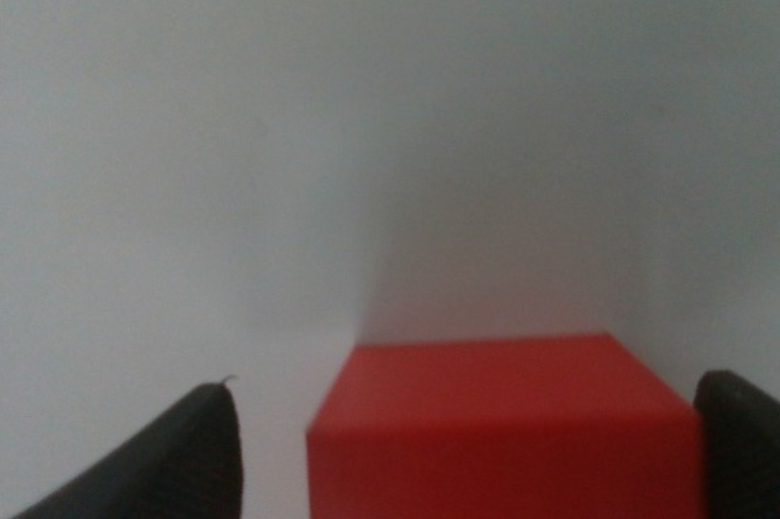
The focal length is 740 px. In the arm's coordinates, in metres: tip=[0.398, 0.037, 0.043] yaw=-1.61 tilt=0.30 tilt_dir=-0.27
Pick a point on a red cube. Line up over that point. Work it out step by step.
Red cube: at (497, 433)
Going straight down, the gripper lands at: (463, 439)
Error right in the image ≈ 0.003 m
Error up in the image ≈ 0.006 m
Image right, in the arm's axes = (cos(yaw), sin(yaw)) = (cos(-1.61), sin(-1.61)) = (-0.039, -0.999)
Image up, in the arm's axes = (-sin(yaw), cos(yaw)) = (0.999, -0.039)
Move = error right × image right + error up × image up = 0.003 × (-0.039, -0.999) + 0.006 × (0.999, -0.039) = (0.006, -0.003) m
New position = tip + move = (0.398, 0.037) + (0.006, -0.003) = (0.404, 0.034) m
Length of the move = √(0.006² + (-0.003)²) = 0.007 m
Lined up to begin with (within 0.02 m)? 0.007 < 0.02, so yes
